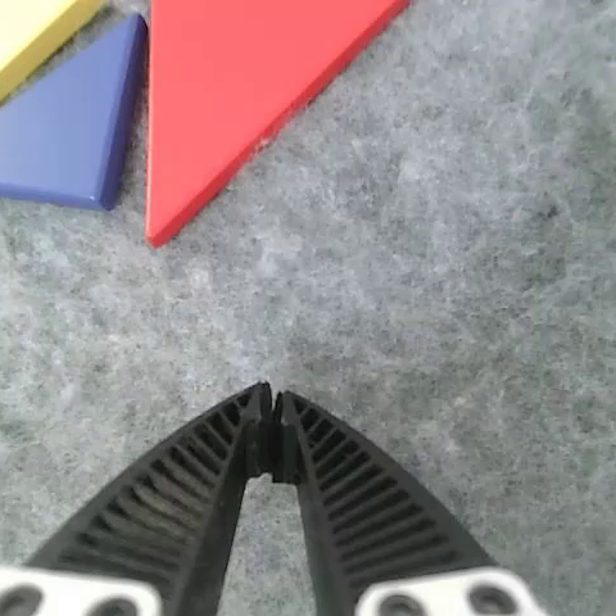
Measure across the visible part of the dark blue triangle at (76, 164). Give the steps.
Actual size ≈ 3.5 cm
Edge pixels: (24, 92), (108, 208)
Apparent size = √((108 - 24)² + (208 - 92)²) = 143 px
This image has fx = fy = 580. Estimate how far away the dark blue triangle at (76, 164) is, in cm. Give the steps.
Depth = focal length × actual size / apparent size = 580 × 3.5 / 143 = 14.2 cm
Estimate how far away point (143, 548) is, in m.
0.081
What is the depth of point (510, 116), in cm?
14.1
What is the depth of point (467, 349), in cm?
13.7
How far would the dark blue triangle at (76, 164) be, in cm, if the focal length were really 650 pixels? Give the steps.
Depth = focal length × actual size / apparent size = 650 × 3.5 / 143 = 15.9 cm
